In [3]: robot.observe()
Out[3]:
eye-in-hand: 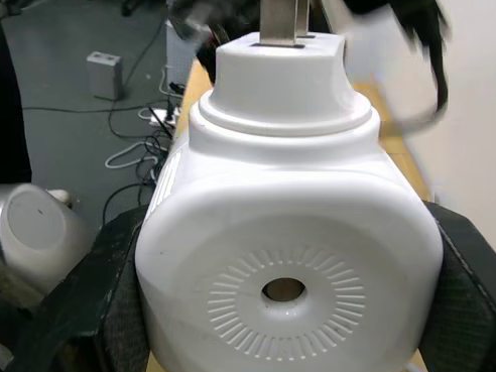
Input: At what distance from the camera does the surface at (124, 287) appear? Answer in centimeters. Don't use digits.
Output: Seven centimetres
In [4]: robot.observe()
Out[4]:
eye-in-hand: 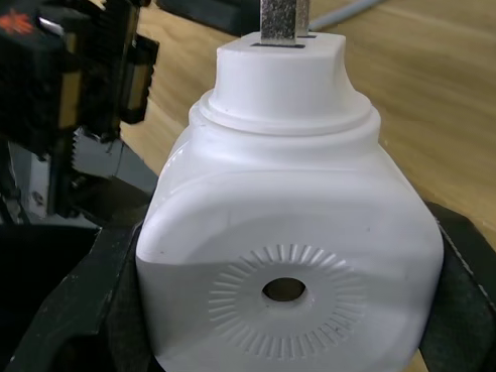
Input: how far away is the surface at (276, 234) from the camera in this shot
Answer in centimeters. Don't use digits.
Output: Seven centimetres
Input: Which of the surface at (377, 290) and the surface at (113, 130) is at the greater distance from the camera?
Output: The surface at (113, 130)
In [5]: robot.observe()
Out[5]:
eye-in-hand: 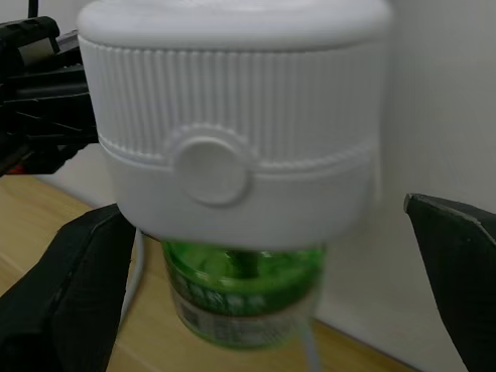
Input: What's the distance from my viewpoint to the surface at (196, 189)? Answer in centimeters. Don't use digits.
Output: Seven centimetres
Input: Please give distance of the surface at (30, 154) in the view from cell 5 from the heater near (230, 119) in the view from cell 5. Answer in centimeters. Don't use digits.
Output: Eleven centimetres
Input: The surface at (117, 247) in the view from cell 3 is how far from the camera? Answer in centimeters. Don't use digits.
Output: Seven centimetres
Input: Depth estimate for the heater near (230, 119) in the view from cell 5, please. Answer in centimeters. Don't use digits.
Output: Six centimetres
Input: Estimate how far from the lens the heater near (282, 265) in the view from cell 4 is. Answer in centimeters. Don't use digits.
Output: Seven centimetres
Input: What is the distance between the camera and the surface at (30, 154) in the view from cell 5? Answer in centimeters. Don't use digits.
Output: Fourteen centimetres
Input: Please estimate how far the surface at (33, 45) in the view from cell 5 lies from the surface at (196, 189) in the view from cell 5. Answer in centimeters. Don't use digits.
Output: Ten centimetres
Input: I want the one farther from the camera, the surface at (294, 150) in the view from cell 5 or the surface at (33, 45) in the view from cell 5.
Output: The surface at (33, 45) in the view from cell 5
